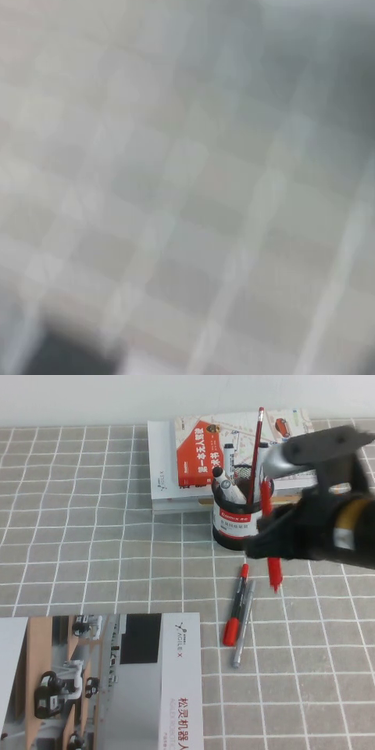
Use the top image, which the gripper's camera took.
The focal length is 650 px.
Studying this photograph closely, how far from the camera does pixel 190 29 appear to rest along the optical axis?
0.41 m

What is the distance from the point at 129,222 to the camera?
36.4 cm

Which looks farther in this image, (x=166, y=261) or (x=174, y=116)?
(x=174, y=116)

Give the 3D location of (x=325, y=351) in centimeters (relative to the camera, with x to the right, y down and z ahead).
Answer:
(6.6, 7.9, 30.5)

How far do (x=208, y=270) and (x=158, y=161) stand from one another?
0.07 m

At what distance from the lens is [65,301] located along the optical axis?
0.34m

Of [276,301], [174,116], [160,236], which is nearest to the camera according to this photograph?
[276,301]

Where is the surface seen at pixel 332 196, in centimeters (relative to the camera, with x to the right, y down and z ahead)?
(7.8, 0.5, 34.3)

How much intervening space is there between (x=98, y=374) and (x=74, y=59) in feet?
0.68

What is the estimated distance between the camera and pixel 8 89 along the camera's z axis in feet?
1.41

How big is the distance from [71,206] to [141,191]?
0.135ft

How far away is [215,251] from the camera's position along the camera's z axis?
0.34 meters

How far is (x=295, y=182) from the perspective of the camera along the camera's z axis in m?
0.35

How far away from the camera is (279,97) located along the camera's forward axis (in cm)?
37.9

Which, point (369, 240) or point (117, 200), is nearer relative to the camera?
point (369, 240)

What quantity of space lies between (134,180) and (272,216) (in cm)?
8.3

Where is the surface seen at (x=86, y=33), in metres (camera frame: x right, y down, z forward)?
(-0.065, -0.100, 0.434)

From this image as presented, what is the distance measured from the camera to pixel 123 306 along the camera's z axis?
34.0 cm

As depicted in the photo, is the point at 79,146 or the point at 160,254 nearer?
the point at 160,254

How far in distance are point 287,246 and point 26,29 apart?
0.24 m

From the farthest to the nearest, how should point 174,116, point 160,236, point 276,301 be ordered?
point 174,116 > point 160,236 > point 276,301

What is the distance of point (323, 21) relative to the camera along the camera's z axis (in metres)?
0.39
